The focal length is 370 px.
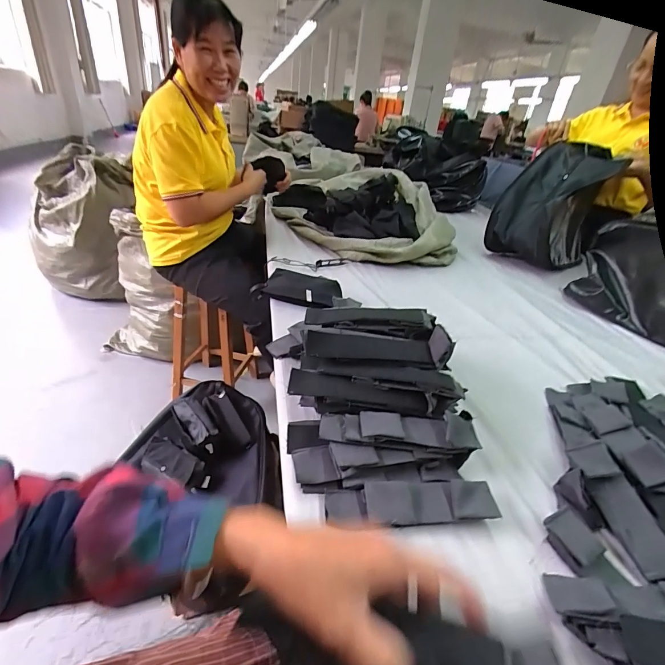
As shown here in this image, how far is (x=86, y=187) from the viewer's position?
193.7 centimetres

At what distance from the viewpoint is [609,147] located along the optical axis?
1343 mm

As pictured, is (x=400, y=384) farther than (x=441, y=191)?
No

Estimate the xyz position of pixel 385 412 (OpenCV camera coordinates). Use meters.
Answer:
(0.069, 0.104, 0.480)

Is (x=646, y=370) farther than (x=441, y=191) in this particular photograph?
No

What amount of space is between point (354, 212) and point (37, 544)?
3.731ft

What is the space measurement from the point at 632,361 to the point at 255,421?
888 millimetres

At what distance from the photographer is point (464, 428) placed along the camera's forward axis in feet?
1.536

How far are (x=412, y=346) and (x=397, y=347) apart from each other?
24mm

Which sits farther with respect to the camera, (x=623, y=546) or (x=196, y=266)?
(x=196, y=266)

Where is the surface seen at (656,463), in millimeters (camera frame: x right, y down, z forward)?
(403, 164, 457)

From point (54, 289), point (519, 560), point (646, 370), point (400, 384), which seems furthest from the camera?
point (54, 289)

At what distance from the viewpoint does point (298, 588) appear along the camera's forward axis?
0.739 ft

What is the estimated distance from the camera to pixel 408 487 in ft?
1.414

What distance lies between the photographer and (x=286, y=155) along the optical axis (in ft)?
7.038

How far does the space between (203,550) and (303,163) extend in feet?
7.962

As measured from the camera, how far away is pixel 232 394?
1.034 m

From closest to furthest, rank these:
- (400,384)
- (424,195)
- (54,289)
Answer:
(400,384)
(424,195)
(54,289)

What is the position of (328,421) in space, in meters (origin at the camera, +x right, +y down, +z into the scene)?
(-0.005, 0.115, 0.475)

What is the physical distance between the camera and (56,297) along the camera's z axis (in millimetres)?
2195

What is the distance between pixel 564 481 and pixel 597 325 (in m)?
0.654

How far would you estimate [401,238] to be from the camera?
3.834 feet

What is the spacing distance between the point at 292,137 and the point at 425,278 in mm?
1986
